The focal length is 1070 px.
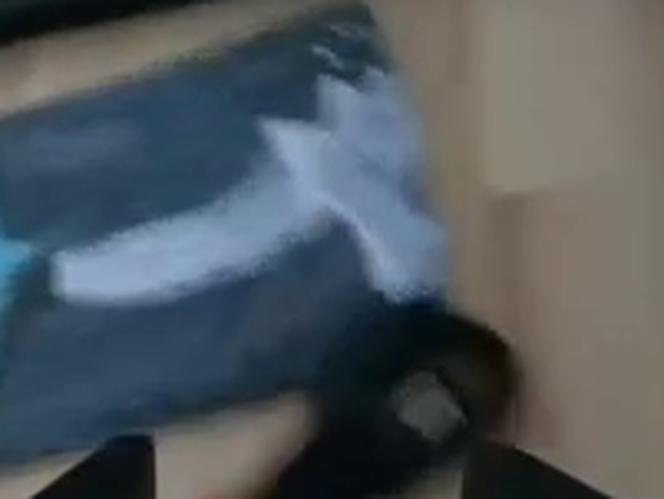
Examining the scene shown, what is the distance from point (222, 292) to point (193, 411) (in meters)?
0.04

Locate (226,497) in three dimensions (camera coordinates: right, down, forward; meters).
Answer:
(-0.032, 0.073, 0.310)

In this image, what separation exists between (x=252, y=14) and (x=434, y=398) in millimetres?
193

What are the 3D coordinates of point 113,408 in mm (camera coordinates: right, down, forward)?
(-70, 50, 333)

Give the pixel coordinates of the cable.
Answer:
(332, 470)

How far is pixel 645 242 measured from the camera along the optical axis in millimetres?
326

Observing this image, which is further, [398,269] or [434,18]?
[434,18]

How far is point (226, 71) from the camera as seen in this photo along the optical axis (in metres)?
0.41

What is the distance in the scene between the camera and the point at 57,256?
375 millimetres

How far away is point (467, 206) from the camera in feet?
1.15

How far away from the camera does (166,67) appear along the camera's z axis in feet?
1.36

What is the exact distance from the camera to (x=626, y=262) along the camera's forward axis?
324 mm

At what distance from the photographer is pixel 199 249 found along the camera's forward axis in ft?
1.18

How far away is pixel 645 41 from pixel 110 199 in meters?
0.19

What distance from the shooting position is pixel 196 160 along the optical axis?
38.3 cm

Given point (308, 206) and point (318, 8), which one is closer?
point (308, 206)

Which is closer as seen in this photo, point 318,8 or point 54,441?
point 54,441

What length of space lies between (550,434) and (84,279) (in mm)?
165
